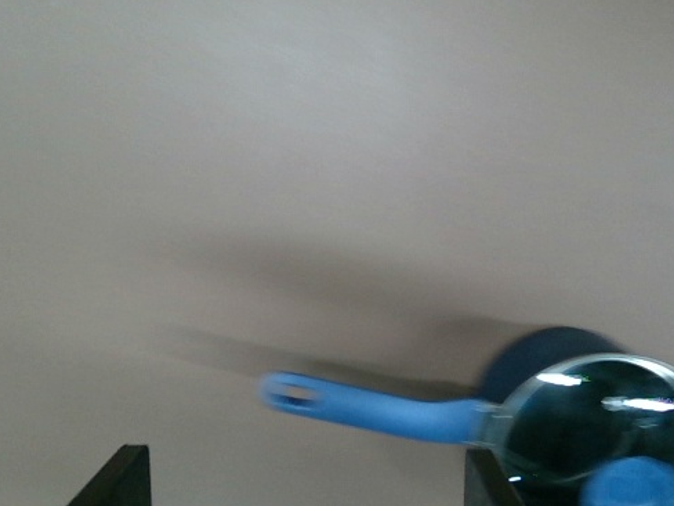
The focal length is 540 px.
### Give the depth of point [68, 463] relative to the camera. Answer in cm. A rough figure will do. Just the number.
49

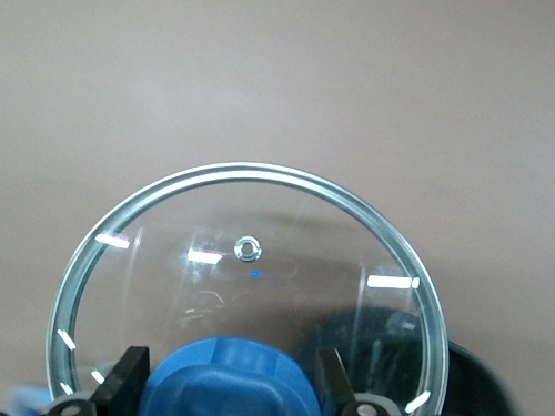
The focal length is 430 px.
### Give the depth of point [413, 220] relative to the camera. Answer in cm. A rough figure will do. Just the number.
37

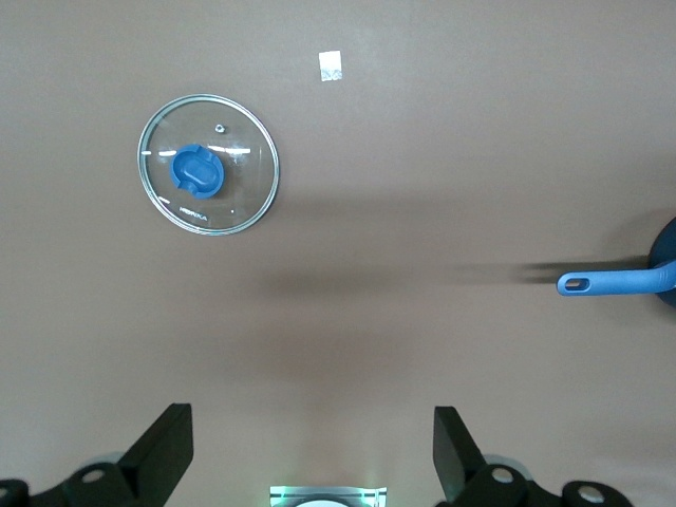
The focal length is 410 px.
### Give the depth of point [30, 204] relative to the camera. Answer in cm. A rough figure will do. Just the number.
52

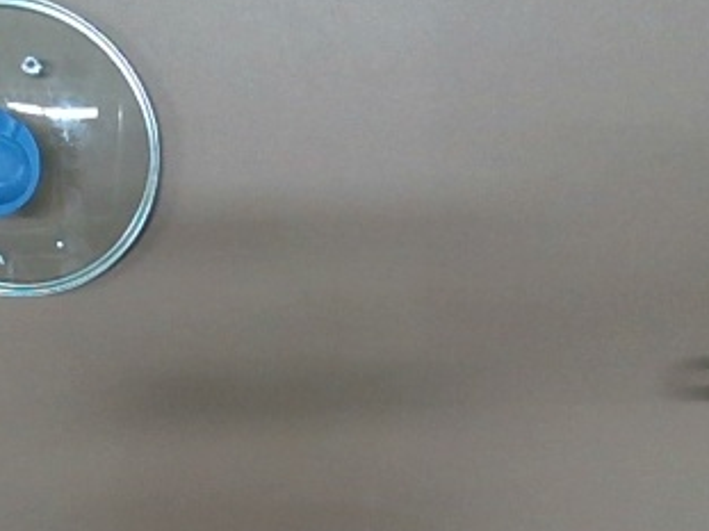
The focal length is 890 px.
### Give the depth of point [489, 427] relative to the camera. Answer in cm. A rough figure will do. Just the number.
57

